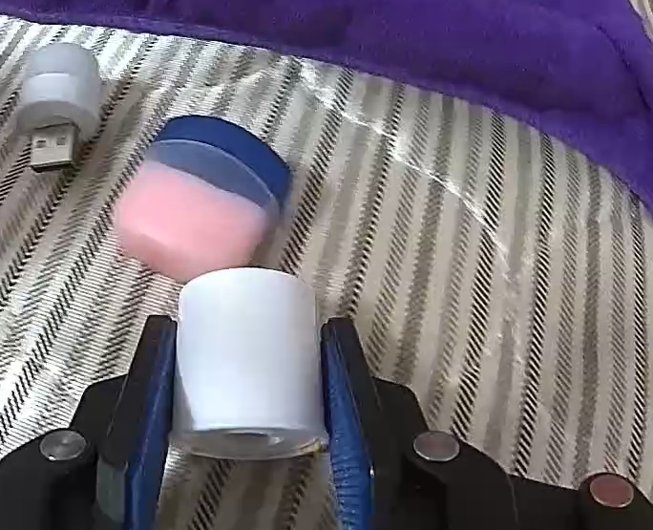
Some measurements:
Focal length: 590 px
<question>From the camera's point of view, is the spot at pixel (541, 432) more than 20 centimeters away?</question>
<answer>Nope</answer>
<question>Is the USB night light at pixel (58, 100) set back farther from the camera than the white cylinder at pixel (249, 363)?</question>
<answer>Yep</answer>
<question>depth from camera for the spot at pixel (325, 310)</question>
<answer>The camera sees the spot at pixel (325, 310) at a depth of 13.6 centimeters.</answer>
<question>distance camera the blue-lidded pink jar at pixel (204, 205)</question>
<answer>The range from the camera to the blue-lidded pink jar at pixel (204, 205) is 12.6 centimeters.</answer>
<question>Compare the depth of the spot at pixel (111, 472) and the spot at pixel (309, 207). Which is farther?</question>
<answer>Comparing the spot at pixel (309, 207) and the spot at pixel (111, 472), the more distant object is the spot at pixel (309, 207).</answer>
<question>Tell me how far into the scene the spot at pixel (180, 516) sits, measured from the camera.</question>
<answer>Measured from the camera, the spot at pixel (180, 516) is 11.0 centimeters away.</answer>
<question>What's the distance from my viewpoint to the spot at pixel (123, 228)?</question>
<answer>The range from the camera to the spot at pixel (123, 228) is 12.6 centimeters.</answer>
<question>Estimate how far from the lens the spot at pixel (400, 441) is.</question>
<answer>Along the camera's viewing axis, the spot at pixel (400, 441) is 8.3 centimeters out.</answer>
